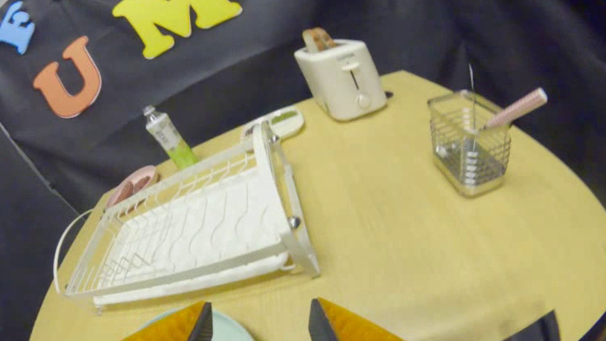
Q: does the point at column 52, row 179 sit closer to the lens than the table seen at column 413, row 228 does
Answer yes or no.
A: No
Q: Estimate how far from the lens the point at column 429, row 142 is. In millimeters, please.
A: Roughly 367 millimeters
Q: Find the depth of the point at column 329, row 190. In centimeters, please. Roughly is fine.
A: Roughly 35 centimeters
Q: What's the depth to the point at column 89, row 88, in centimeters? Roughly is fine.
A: Roughly 64 centimeters
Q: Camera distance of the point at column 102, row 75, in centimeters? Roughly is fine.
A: Roughly 63 centimeters
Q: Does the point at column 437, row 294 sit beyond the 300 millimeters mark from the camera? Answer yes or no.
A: No
